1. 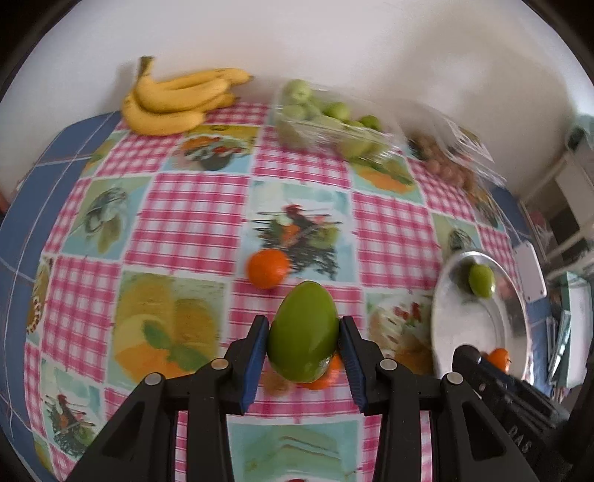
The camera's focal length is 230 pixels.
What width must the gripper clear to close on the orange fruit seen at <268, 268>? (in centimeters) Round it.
About 4 centimeters
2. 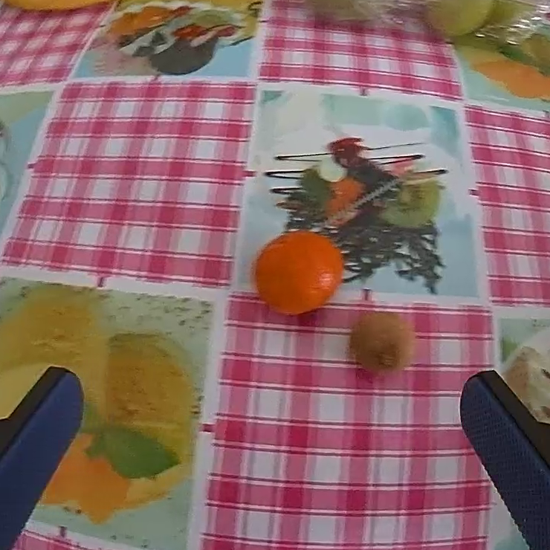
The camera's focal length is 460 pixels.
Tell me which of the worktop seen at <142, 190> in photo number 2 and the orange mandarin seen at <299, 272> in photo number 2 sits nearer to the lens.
The orange mandarin
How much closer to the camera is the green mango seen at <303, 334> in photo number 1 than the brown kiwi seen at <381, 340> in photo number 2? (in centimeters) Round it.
7 centimeters
